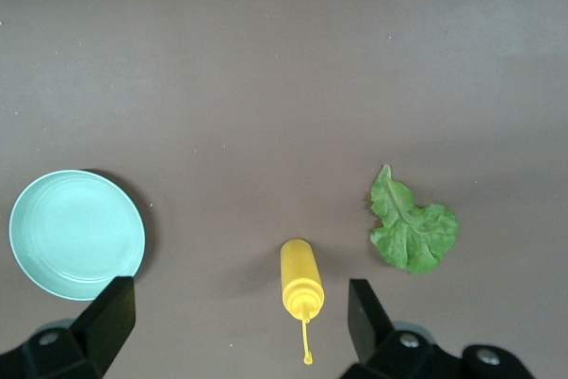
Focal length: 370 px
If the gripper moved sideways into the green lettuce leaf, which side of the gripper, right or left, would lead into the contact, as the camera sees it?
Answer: right
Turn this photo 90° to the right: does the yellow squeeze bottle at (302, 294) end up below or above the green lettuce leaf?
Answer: above
